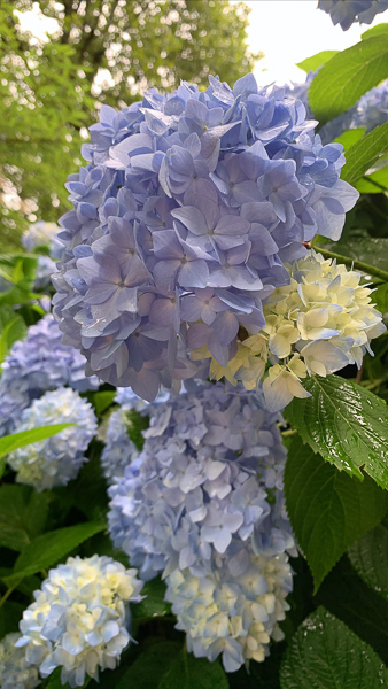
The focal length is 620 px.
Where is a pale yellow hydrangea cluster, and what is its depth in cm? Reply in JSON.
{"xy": [305, 331], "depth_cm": 39.2}
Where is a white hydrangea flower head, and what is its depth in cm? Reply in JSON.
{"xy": [80, 618], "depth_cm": 56.4}
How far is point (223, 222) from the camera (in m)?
0.379
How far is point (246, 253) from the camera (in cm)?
37.5
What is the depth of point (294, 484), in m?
0.526
